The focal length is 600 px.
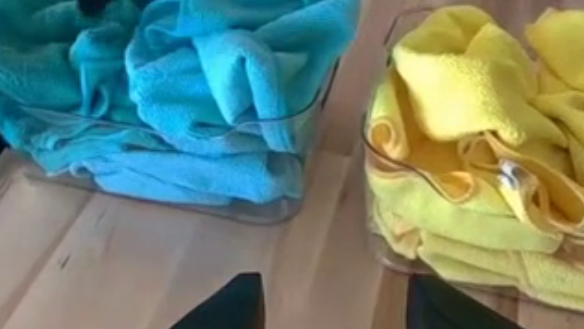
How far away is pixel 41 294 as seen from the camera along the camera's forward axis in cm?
39.1

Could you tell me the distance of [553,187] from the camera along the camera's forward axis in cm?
31.4

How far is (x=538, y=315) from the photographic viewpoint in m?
0.37

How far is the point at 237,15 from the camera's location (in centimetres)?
36.4

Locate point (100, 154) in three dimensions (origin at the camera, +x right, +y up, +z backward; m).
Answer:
(-0.131, 0.007, -0.411)

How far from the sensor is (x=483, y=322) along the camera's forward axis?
0.271ft

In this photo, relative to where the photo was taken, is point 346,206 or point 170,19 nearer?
point 170,19

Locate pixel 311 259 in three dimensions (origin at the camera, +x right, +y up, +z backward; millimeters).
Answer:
(13, -66, -410)

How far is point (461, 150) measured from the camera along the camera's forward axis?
34.9cm

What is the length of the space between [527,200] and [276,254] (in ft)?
0.59

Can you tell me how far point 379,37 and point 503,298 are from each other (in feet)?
1.02

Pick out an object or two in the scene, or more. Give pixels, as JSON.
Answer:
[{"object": "clear basket", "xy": [246, 196]}]

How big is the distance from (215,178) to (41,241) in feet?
0.46

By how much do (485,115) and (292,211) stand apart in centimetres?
16.6

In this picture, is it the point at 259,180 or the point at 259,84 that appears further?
the point at 259,180

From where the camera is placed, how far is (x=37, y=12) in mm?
401

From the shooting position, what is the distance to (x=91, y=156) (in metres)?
0.41

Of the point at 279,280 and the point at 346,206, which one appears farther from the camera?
the point at 346,206
